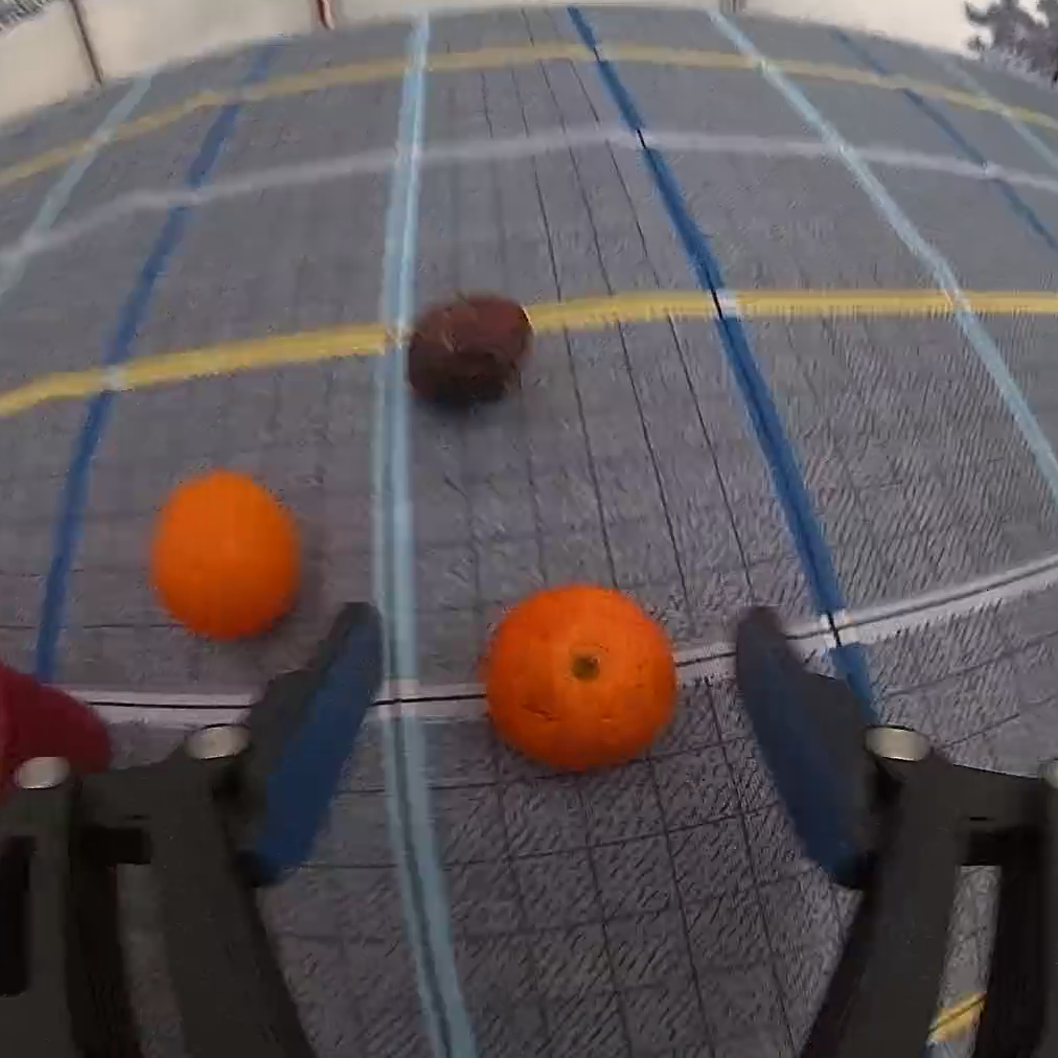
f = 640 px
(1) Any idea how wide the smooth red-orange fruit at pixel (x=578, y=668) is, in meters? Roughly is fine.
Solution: 0.04
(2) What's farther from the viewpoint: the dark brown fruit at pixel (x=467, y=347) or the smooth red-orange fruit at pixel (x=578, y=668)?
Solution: dark brown fruit
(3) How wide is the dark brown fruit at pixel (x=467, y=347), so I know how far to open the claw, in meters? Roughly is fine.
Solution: 0.03
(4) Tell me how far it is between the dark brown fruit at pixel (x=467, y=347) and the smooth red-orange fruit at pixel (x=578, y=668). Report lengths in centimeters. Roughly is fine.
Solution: 8
